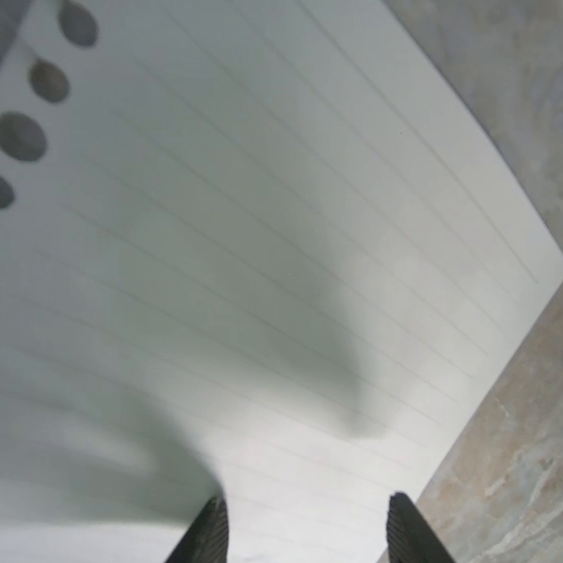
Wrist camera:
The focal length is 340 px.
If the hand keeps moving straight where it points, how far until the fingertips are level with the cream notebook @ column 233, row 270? 1.8 cm
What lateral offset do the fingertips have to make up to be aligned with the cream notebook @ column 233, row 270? left: 1.8 cm
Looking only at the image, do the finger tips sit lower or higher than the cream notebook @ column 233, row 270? lower
